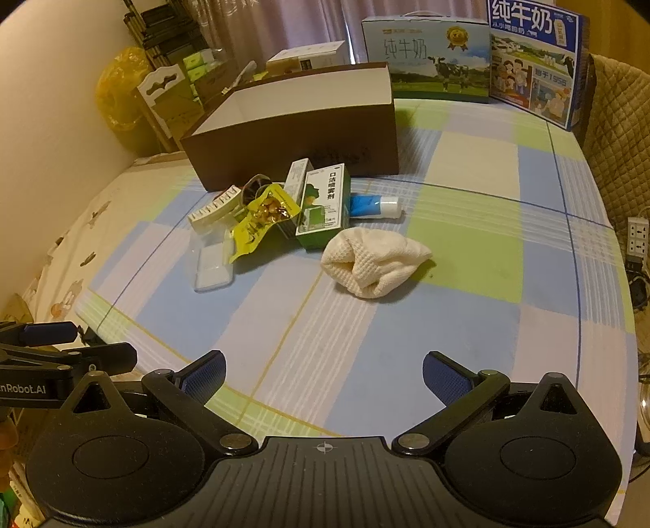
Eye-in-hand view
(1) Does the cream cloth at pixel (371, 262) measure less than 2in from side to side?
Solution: no
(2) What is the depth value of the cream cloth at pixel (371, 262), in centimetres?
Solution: ~28.4cm
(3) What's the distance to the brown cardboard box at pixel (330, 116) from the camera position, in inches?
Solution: ~14.5in
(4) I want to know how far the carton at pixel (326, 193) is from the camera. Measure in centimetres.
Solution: ~36.8cm
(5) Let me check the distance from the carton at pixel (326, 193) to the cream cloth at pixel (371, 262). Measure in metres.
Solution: ~0.132m
